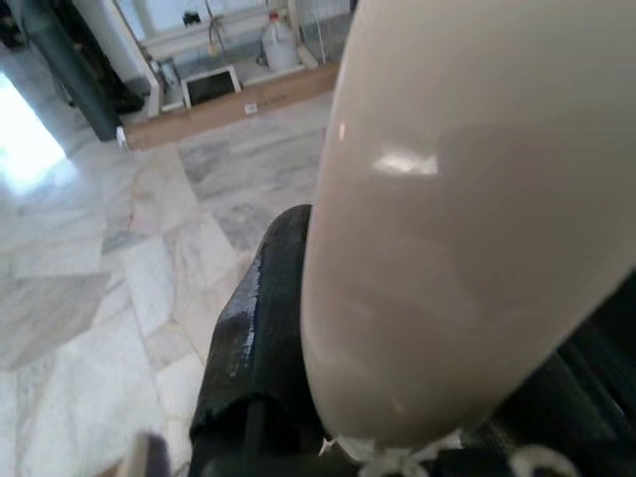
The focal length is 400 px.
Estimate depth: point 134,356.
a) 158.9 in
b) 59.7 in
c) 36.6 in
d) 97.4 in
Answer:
c
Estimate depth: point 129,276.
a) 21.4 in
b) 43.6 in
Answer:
b
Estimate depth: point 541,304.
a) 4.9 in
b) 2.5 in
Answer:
b
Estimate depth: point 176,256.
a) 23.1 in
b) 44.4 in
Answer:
b
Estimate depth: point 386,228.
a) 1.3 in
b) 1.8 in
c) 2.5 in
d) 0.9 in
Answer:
c
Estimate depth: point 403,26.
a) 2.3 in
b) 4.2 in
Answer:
a
